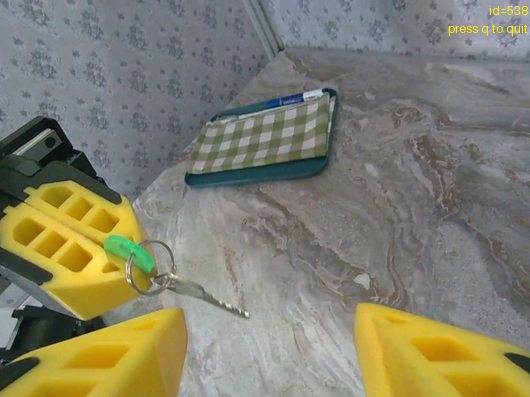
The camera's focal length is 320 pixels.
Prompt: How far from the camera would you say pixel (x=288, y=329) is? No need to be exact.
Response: 408 millimetres

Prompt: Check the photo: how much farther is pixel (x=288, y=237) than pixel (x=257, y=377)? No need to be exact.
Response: 101 millimetres

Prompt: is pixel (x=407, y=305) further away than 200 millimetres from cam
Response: Yes

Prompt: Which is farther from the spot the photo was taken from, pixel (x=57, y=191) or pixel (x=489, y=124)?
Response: Pixel (x=489, y=124)

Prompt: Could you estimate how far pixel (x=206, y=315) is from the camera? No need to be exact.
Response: 471 millimetres

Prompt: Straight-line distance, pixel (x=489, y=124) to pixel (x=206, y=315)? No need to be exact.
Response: 493 millimetres

